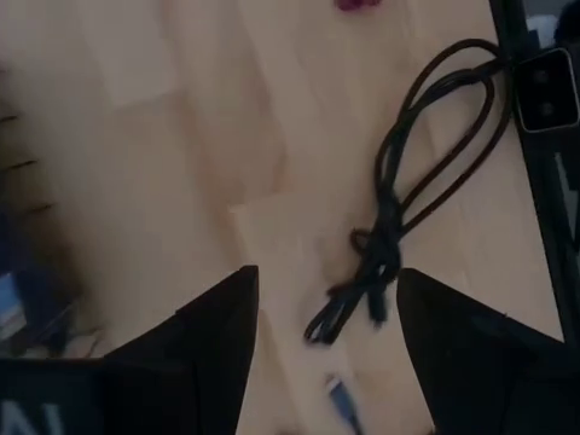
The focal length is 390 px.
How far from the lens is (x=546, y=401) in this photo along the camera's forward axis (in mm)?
53

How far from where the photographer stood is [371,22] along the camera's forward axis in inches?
9.86

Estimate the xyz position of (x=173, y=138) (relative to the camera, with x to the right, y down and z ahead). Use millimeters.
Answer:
(-75, -51, 253)

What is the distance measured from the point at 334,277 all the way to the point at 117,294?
0.146 m

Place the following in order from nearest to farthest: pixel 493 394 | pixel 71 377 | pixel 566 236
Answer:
pixel 71 377 → pixel 493 394 → pixel 566 236

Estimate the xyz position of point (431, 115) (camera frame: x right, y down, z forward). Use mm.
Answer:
(95, -68, 259)

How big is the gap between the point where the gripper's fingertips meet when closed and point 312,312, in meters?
0.169

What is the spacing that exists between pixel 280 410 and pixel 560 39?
1.029 feet

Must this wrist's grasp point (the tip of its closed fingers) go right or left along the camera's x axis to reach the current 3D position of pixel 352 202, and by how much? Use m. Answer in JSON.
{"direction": "right", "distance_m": 0.029}

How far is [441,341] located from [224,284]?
4.9 cm

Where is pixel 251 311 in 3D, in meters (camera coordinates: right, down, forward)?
(-0.009, 0.022, 0.093)

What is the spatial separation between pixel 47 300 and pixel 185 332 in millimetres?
217

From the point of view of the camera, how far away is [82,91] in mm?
247

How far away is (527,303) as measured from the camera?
0.282 metres

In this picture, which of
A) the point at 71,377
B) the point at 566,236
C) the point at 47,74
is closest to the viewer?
the point at 71,377

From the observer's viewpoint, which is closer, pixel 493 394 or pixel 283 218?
pixel 493 394

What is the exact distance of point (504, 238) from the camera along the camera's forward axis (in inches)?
10.78

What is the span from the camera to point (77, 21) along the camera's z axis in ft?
0.795

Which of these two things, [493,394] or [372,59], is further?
[372,59]

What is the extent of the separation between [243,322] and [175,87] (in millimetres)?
206

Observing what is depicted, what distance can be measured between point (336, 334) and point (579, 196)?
0.627 feet

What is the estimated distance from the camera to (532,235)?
0.898ft

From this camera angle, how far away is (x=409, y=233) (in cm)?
26.9

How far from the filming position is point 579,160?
244mm

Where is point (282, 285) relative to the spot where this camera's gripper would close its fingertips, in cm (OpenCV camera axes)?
(-1.8, 2.7, 15.9)

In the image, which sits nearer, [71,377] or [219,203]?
[71,377]

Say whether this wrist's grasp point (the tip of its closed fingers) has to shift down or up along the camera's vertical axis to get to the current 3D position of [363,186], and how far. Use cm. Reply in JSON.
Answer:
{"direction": "up", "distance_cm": 4.1}
